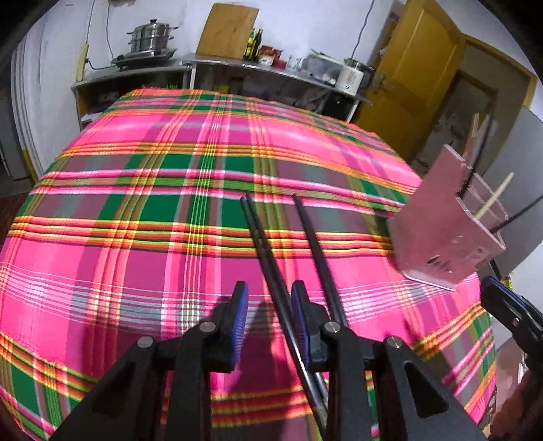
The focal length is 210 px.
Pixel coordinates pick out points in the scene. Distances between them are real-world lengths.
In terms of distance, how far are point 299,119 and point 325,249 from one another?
34.5 cm

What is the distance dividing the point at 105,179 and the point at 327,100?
1705 millimetres

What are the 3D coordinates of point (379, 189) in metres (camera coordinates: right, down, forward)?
(0.185, -0.072, 0.308)

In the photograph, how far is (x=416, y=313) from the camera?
0.173 metres

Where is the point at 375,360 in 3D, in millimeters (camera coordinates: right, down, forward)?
(40, 48, 60)

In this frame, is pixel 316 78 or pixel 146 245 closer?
pixel 146 245

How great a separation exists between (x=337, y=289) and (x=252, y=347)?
89mm

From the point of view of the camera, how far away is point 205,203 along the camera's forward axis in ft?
0.634

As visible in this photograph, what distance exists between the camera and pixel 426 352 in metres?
0.146

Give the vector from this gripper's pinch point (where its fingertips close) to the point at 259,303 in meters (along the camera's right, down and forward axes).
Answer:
(-0.006, 0.017, 0.019)

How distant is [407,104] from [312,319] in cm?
186.4

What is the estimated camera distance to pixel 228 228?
0.602 feet

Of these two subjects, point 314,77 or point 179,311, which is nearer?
point 179,311

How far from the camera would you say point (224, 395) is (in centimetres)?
10.2

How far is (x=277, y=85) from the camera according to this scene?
121.0cm

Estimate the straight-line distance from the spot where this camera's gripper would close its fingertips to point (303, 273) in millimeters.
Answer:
54

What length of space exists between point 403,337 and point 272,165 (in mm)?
246

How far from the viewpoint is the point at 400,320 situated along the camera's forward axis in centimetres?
16.4

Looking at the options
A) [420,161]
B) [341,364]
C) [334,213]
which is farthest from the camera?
[420,161]

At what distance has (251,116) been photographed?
1.167 feet

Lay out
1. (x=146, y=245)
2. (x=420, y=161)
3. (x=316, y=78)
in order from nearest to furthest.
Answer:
(x=146, y=245) < (x=316, y=78) < (x=420, y=161)

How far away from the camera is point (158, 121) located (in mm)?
278

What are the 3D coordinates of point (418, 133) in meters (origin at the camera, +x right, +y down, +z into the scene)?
(1.409, -0.931, 1.411)

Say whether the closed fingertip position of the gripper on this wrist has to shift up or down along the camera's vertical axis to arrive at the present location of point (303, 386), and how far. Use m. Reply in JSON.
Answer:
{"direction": "down", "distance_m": 0.072}

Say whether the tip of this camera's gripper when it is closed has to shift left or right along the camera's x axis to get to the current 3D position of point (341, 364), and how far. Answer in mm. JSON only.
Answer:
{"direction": "right", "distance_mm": 25}

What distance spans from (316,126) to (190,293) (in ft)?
1.399
